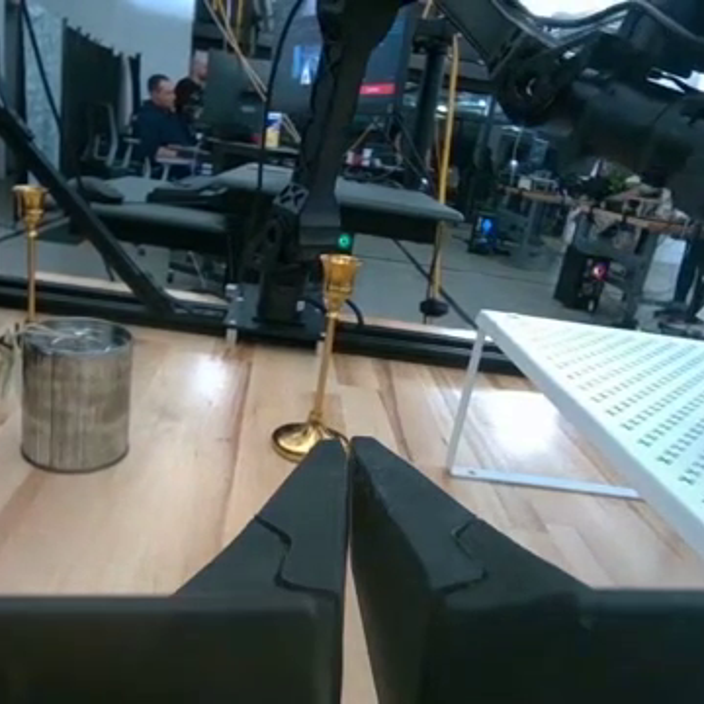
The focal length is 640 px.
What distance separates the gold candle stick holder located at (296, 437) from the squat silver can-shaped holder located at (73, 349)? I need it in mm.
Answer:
195 mm
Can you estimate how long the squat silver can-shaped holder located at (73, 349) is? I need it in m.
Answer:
0.107 m
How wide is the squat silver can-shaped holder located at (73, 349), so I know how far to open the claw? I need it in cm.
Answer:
7.2 cm
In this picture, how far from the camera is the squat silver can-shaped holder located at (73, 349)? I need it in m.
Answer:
0.425 m
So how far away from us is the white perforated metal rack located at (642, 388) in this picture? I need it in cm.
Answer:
36.0 cm
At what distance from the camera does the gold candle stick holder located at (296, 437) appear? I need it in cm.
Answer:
52.8 cm
